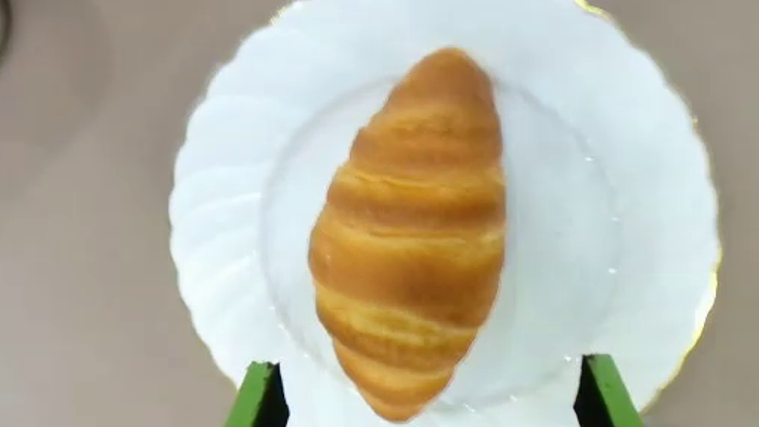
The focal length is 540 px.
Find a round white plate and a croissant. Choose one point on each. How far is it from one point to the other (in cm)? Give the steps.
Round white plate: at (612, 250), depth ≈ 19.5 cm
Croissant: at (408, 237), depth ≈ 16.5 cm
Offset across the image ≈ 7.8 cm
Depth offset = 19.5 - 16.5 = 3.0 cm
Total distance = sqrt(offset across the image^2 + depth offset^2) = sqrt(7.8^2 + 3.0^2) = 8.4 cm
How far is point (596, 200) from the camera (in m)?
0.190
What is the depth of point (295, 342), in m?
0.226
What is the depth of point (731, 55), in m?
0.173
